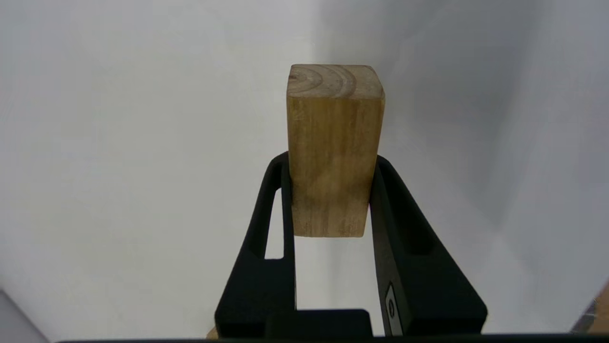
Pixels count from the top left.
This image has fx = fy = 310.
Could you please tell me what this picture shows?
A rectangular wooden block is positioned between the two black fingers of a gripper, with a plain pale surface behind it.
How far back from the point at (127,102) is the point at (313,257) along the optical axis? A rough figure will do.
4cm
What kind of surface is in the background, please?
A plain, whitish-grey surface
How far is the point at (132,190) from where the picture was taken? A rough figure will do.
23cm
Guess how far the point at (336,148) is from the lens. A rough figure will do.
10cm
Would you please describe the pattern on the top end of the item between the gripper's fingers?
It has curved, darker grain lines running across it.
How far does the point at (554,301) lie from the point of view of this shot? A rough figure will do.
21cm
